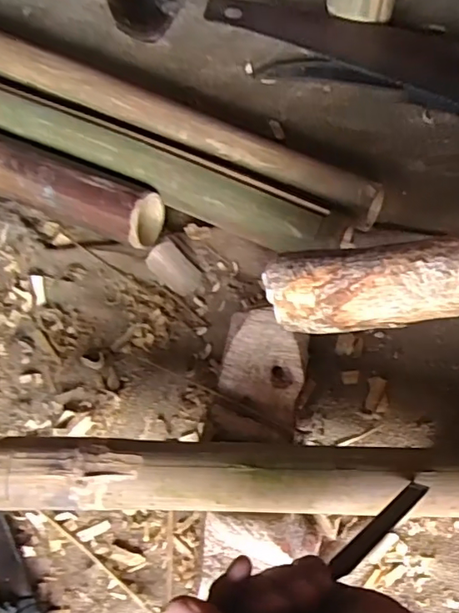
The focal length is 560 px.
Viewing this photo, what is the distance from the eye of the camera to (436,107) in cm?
62.3

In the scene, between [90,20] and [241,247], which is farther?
[90,20]

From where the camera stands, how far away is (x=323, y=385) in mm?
514

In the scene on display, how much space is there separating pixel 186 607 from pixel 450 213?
47.5 centimetres

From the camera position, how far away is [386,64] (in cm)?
61.7

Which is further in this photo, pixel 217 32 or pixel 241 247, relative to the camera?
pixel 217 32

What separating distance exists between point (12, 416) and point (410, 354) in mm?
376

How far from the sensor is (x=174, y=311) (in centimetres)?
57.2

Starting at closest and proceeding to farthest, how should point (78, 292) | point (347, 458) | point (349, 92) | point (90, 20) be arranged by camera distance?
point (347, 458), point (78, 292), point (349, 92), point (90, 20)

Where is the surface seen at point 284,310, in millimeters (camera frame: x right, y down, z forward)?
(44, 6, 436)

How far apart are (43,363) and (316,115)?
0.390m

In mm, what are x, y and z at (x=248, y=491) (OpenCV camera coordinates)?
(15, 137, 399)

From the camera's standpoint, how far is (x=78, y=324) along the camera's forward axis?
57.4 centimetres

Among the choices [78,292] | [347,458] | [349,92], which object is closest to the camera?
[347,458]

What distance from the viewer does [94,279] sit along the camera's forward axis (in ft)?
1.931

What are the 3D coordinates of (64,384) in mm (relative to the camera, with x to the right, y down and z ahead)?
(-152, 78, 553)

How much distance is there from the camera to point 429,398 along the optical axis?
1.633 ft

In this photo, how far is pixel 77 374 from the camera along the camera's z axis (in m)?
0.554

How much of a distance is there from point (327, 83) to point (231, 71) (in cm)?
11.1

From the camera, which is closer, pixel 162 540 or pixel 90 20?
pixel 162 540

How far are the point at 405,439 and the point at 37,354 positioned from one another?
35.7cm

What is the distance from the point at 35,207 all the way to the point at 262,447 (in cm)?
34.9

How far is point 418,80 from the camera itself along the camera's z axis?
59.8 centimetres
